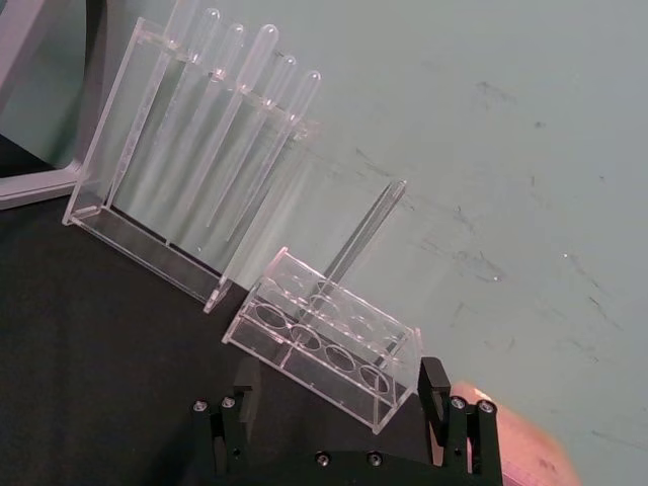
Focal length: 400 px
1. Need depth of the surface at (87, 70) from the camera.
Around 35 cm.
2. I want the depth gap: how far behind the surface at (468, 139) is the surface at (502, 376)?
Around 6 cm.
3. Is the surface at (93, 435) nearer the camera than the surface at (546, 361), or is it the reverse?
The surface at (93, 435).
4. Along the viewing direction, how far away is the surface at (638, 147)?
Around 32 cm.
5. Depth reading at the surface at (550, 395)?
Around 40 cm.
